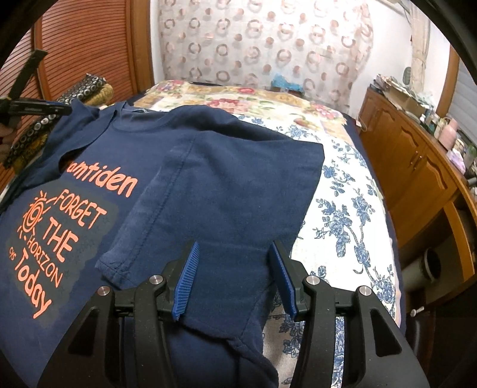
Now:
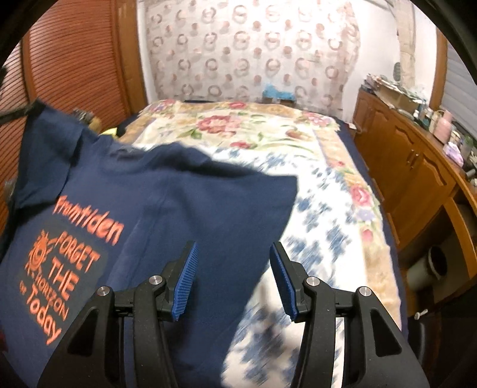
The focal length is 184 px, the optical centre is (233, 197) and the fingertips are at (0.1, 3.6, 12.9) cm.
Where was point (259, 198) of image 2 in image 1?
[286, 160]
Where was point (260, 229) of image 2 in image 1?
[291, 188]
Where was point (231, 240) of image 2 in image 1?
[260, 199]
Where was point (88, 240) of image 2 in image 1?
[94, 195]
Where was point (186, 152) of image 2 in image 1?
[212, 111]
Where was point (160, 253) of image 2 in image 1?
[182, 207]
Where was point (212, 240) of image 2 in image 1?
[239, 197]
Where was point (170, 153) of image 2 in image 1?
[193, 112]
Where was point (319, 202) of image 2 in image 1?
[343, 172]
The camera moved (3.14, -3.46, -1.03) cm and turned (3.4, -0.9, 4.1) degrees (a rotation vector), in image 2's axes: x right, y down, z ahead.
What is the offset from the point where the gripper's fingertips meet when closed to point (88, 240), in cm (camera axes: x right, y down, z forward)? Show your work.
Match in image 1: (94, 195)
Lens distortion: too large to triangulate
Depth ~ 16.7 cm
Right of the camera ~ -17.7 cm
Down from the camera ~ 5.2 cm
From the fingertips = (right, down, depth) - fingertips = (-17.7, 5.2, 16.7) - (0.1, 3.6, 12.9) = (-17.8, 1.6, 3.8) cm
Between the fingers? no
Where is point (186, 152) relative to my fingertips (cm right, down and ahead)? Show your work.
Match in image 1: (212, 111)
Lens distortion: too large to triangulate
Depth ~ 24.1 cm
Right of the camera ~ -6.5 cm
Down from the camera ~ -6.2 cm
From the fingertips = (right, down, depth) - fingertips = (-6.5, -6.2, 24.1) - (0.1, 3.6, 12.9) = (-6.6, -9.8, 11.2) cm
Between the fingers? no
